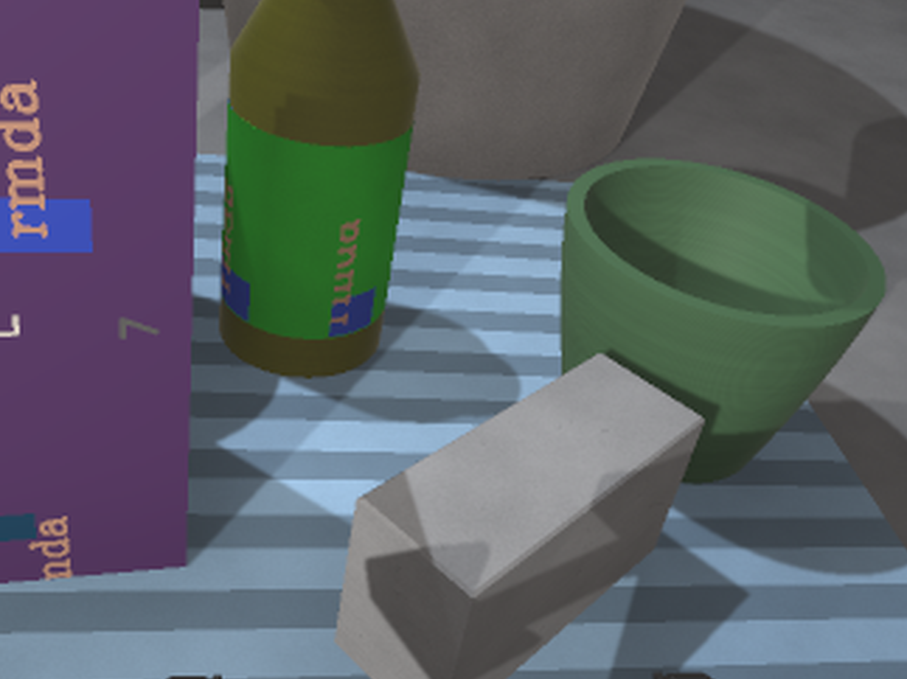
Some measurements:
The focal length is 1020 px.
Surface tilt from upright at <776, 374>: 10 degrees
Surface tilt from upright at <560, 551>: 1 degree
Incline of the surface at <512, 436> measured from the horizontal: 0 degrees
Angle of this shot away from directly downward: 55 degrees
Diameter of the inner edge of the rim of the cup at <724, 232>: 3 inches
